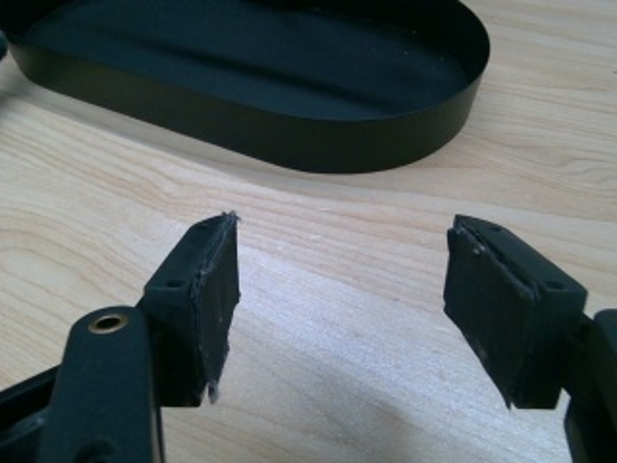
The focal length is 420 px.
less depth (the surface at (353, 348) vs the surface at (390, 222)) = the surface at (353, 348)
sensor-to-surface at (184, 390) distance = 0.07 meters
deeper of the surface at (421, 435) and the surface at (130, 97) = the surface at (130, 97)
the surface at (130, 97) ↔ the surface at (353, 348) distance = 0.16 meters
